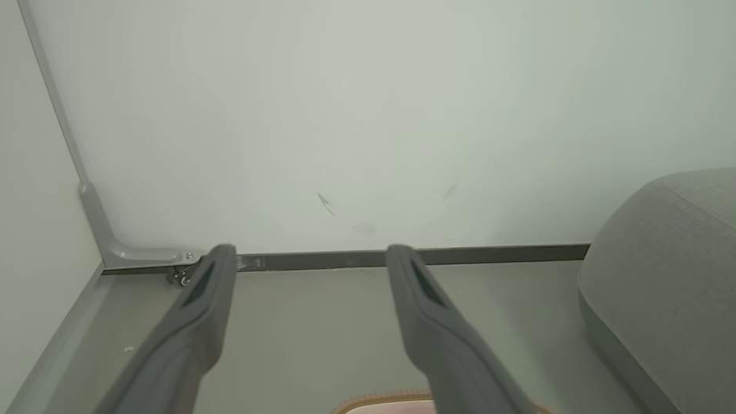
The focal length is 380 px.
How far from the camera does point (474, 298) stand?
0.875 meters

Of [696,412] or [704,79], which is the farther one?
[704,79]

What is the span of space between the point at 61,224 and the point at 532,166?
97.7 centimetres

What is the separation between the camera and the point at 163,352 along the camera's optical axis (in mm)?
67

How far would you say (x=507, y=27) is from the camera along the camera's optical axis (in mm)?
732

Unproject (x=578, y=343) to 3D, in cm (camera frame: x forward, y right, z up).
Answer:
(78.4, 41.9, -27.3)

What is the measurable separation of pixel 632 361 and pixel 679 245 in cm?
20.2

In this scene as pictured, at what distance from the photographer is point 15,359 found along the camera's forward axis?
0.499 meters

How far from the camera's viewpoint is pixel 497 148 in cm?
84.9

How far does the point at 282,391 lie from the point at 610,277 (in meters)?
0.584

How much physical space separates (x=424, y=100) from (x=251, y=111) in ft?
1.124

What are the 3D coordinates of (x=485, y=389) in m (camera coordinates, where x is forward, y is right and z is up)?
(0.063, 0.019, -0.030)

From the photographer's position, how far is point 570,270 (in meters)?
0.984

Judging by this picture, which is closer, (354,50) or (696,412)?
(696,412)

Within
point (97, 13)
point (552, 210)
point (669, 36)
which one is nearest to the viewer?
point (97, 13)

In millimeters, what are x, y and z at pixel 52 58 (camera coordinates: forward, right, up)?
(640, -588, 283)

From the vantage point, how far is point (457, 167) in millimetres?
856

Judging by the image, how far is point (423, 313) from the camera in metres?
0.079

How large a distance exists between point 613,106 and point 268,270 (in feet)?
2.710

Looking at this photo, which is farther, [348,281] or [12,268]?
[348,281]

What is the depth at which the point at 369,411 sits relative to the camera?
0.464 meters

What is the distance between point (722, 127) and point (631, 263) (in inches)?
20.16

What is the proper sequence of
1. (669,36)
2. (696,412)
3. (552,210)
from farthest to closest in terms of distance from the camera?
(552,210) > (669,36) > (696,412)
